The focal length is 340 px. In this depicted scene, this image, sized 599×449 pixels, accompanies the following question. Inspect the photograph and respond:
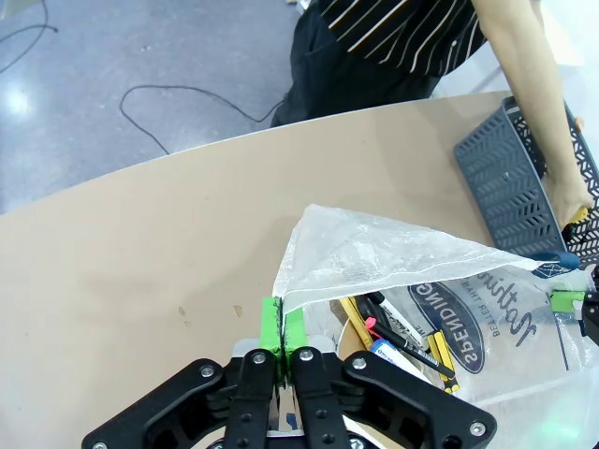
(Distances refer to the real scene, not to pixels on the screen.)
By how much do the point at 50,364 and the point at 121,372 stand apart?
0.285 feet

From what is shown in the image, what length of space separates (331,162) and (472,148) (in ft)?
0.566

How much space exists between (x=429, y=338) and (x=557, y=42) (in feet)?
3.847

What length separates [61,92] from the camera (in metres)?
1.184

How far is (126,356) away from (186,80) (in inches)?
54.81

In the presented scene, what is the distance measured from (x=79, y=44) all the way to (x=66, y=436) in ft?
5.931

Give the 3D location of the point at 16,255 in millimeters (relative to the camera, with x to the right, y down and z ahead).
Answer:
(-328, 16, 282)

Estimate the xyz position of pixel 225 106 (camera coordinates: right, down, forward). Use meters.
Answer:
(-0.356, -0.593, 1.374)

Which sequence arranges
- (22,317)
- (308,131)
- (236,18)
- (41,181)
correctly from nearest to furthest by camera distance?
(22,317), (308,131), (41,181), (236,18)

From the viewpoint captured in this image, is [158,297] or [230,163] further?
[230,163]

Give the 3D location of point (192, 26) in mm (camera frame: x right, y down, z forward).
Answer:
(-579, -1092, 1414)

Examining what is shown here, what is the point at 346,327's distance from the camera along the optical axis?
0.350 m

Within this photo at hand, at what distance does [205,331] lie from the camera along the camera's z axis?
1.081 feet

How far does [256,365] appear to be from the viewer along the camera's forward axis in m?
0.105

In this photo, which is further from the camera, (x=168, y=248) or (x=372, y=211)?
(x=372, y=211)

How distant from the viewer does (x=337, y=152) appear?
0.415 metres

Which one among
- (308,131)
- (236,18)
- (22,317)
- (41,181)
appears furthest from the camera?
(236,18)

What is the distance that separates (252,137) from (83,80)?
4.702ft

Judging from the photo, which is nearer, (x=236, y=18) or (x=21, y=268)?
(x=21, y=268)

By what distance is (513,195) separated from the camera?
322 mm

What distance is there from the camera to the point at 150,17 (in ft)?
4.483

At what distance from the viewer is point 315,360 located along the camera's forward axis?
10.8cm

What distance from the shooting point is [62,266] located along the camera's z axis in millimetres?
298
